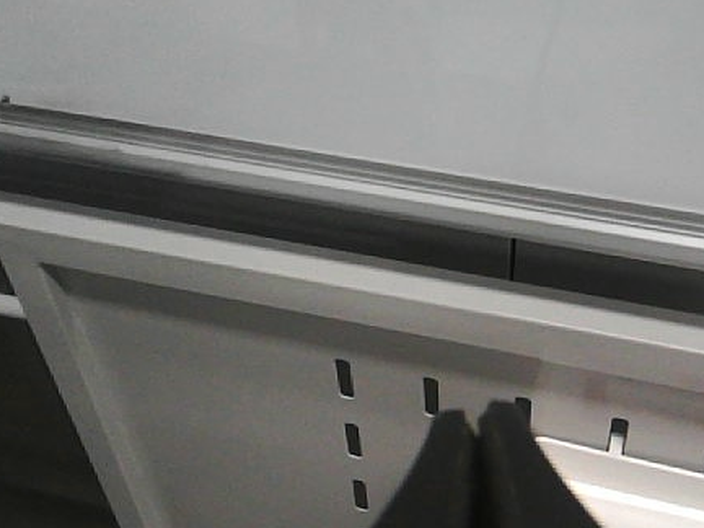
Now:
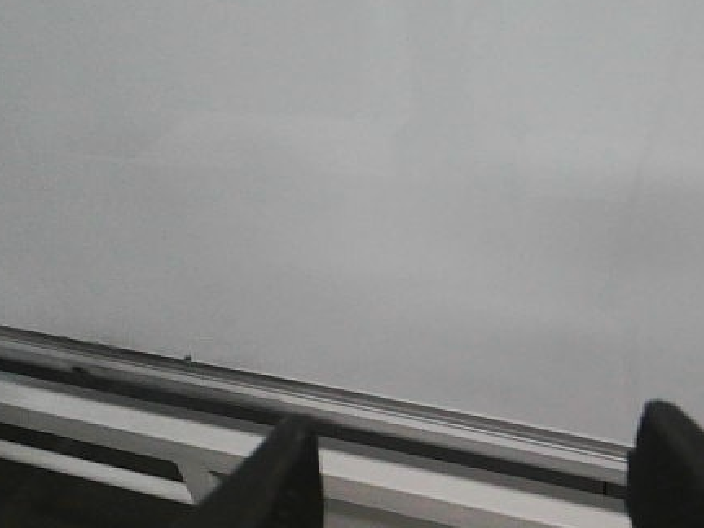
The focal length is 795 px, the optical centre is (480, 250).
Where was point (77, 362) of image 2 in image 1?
out of view
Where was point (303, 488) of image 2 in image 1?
on the gripper
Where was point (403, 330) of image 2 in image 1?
[267, 37]
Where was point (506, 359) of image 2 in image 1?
[391, 75]
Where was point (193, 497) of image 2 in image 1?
[24, 308]
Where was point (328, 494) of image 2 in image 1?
[181, 285]
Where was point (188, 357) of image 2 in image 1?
[5, 98]
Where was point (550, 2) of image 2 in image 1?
out of view
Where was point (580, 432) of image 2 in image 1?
[477, 177]
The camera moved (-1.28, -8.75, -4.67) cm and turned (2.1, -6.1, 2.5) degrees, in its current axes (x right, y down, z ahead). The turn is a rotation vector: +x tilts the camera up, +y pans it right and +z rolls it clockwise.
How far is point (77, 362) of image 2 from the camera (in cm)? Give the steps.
Match in image 1: out of view, so can't triangulate
Depth ≈ 39.0 cm
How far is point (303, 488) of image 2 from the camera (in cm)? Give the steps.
Match in image 1: it moves with the camera, so can't triangulate
Depth ≈ 9.9 cm
